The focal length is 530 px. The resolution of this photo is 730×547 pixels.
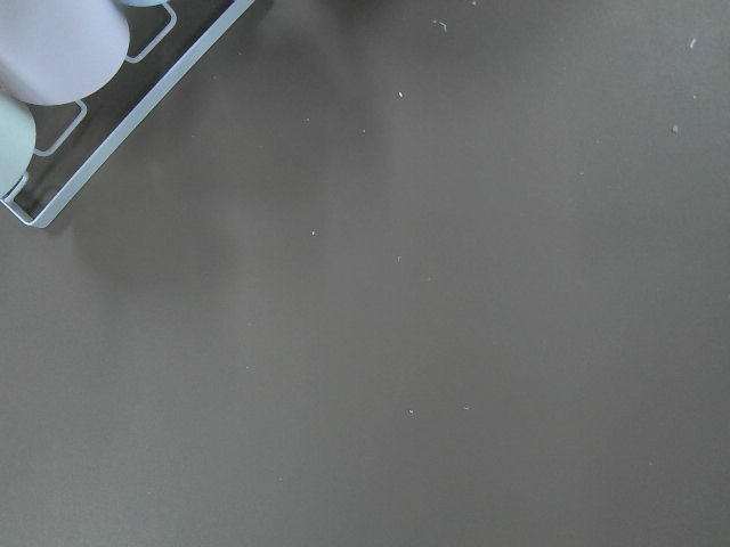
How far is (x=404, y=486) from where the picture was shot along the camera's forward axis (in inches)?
13.55

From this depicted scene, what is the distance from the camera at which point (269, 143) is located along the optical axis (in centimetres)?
36.3

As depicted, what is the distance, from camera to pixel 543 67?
0.36 metres

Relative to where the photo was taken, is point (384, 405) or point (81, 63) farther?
point (384, 405)

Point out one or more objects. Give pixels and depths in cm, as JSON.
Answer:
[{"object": "cup rack", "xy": [104, 156], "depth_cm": 36.6}]

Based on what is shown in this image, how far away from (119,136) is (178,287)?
112mm

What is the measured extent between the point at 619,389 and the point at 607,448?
39 millimetres

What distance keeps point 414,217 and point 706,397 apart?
0.22m

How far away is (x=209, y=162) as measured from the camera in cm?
36.5

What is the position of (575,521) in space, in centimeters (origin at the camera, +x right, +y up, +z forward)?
(13.3, -15.6, 33.6)

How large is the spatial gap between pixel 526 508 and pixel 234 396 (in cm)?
20.3

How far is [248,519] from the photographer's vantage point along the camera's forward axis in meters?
0.35

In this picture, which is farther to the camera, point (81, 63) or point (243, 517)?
point (243, 517)

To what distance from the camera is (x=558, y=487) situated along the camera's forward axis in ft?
1.11

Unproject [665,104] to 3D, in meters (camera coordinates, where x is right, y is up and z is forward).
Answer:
(0.198, 0.114, 0.350)

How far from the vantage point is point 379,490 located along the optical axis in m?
0.34

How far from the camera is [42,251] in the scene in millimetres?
367
